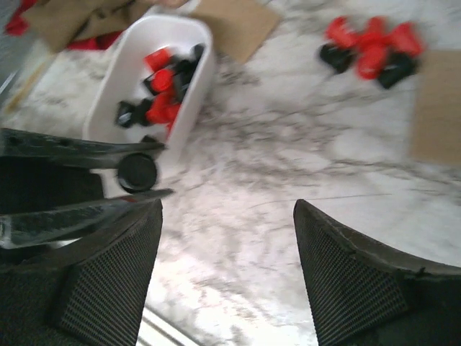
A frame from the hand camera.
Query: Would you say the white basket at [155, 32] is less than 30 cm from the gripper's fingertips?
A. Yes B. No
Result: B. No
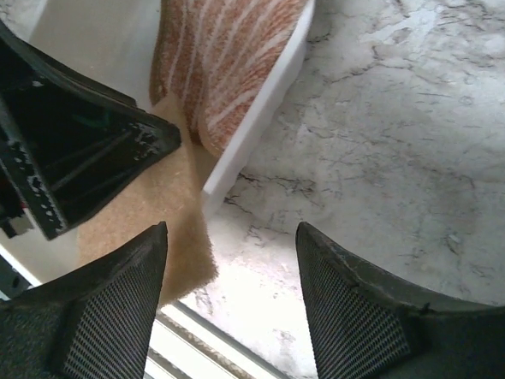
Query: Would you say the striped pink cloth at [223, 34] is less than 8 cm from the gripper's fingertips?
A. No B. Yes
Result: A. No
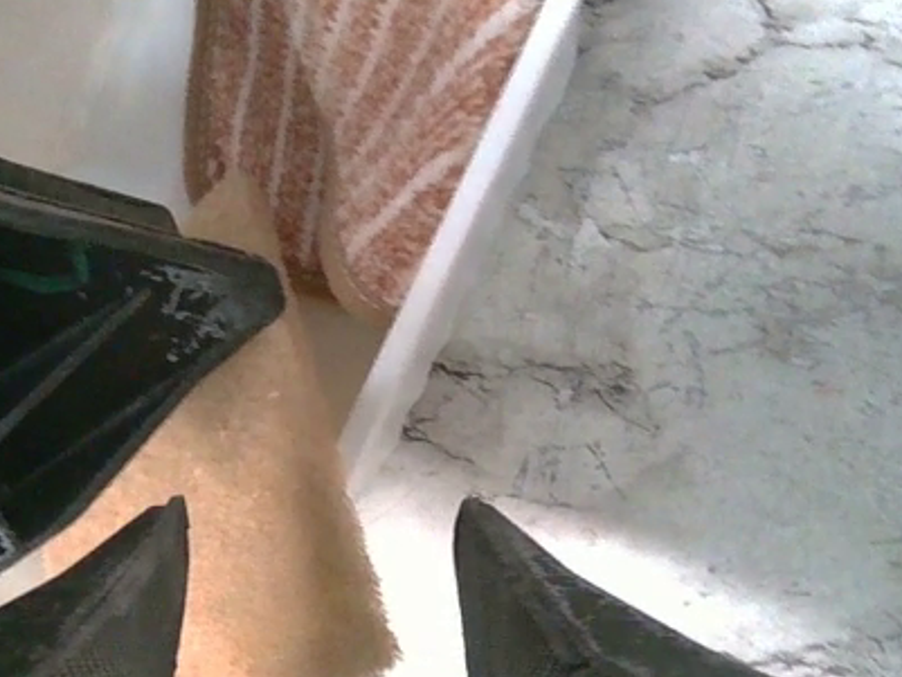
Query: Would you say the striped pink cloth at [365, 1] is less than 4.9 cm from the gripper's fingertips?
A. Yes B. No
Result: B. No
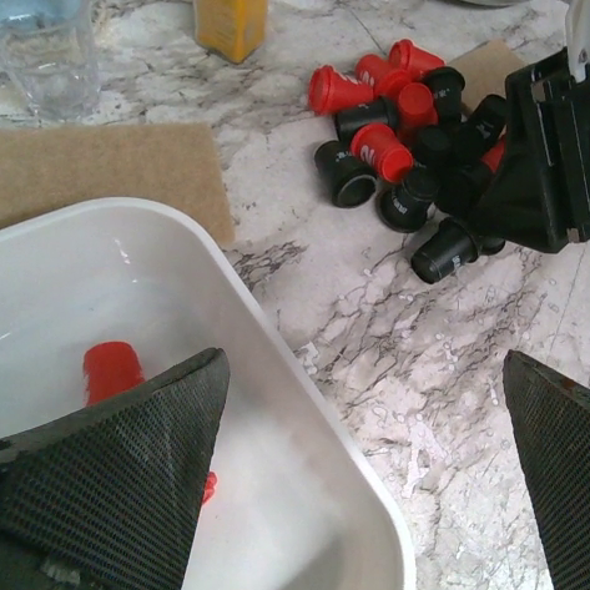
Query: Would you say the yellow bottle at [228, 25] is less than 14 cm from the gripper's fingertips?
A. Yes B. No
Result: B. No
